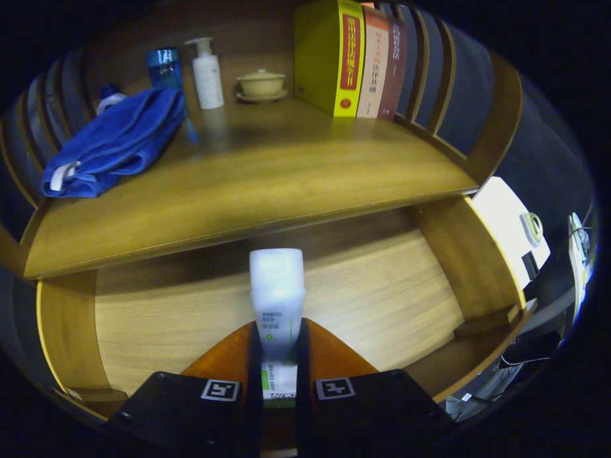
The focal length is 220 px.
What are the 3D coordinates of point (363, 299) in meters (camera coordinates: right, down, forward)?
(0.067, 0.090, 0.228)

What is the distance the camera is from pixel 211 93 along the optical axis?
0.890 ft

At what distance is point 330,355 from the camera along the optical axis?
0.086 meters

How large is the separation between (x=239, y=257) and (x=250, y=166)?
0.414ft

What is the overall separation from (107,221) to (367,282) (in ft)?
0.907

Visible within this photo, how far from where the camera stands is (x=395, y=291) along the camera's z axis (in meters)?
0.237

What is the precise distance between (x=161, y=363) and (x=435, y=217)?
0.405 m

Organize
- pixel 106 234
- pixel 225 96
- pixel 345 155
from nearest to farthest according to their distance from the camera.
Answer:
pixel 106 234
pixel 345 155
pixel 225 96

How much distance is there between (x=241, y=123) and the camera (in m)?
0.241

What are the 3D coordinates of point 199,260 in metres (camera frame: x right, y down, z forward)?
(-0.126, 0.043, 0.235)

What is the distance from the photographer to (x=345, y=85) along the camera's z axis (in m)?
0.229

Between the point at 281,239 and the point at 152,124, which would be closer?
the point at 152,124

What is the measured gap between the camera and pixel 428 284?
0.247m

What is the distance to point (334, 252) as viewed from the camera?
26.0 cm

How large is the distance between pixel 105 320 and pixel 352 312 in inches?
12.28

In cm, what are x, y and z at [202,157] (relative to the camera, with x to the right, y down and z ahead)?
(-9.6, -8.0, 18.2)

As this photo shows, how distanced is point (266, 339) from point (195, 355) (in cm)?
13.3

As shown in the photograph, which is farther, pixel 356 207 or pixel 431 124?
pixel 431 124

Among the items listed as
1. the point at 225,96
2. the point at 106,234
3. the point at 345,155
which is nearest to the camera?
the point at 106,234

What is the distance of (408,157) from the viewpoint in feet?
0.689

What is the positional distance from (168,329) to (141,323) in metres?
0.039

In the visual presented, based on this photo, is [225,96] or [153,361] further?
[225,96]

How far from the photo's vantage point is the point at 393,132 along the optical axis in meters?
0.255
